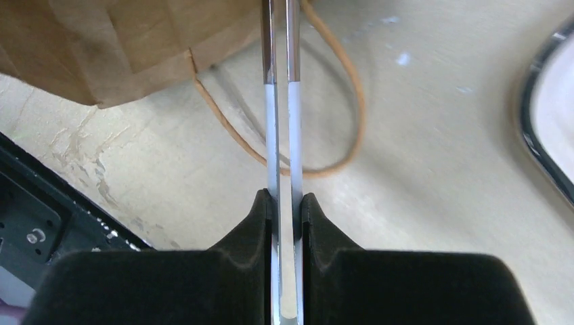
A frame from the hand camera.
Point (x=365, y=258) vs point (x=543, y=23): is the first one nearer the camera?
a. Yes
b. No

a

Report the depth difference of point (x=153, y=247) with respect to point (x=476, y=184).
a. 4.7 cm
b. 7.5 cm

b

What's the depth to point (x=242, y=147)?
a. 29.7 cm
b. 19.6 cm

b

